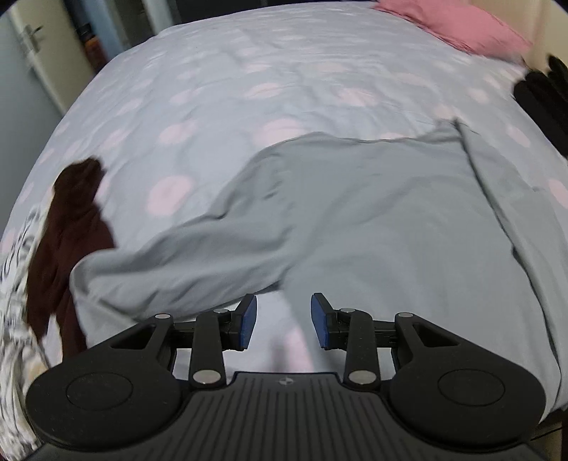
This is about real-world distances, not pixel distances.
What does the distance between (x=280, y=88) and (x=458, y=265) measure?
1.437 feet

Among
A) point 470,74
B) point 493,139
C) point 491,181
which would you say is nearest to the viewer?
point 491,181

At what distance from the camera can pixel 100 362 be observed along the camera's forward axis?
0.183ft

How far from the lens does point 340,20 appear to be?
0.773 metres

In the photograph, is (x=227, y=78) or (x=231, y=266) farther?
(x=227, y=78)

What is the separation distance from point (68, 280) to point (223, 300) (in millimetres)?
214

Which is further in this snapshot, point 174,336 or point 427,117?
point 427,117

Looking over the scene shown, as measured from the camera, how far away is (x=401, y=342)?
78 mm

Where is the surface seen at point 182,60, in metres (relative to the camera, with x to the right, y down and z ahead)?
(-0.327, -0.561, 0.661)

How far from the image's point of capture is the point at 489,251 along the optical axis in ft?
0.828

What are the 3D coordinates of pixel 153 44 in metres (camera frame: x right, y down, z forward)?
(-0.637, -0.932, 0.912)

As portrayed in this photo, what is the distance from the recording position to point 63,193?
305 mm

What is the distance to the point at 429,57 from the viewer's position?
549mm

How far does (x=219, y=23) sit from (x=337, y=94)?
3.120 feet

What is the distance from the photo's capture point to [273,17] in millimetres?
859

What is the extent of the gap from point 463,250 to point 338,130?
0.250 metres

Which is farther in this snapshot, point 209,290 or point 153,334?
point 209,290

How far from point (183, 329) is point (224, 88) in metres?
0.545

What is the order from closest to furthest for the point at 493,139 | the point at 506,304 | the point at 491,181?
the point at 506,304, the point at 491,181, the point at 493,139

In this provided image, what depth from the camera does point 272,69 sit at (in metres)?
0.521

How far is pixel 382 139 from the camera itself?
0.362m

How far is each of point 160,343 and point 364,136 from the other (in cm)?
38.3

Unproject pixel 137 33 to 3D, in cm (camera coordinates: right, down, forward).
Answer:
(-197.9, -271.1, 232.7)
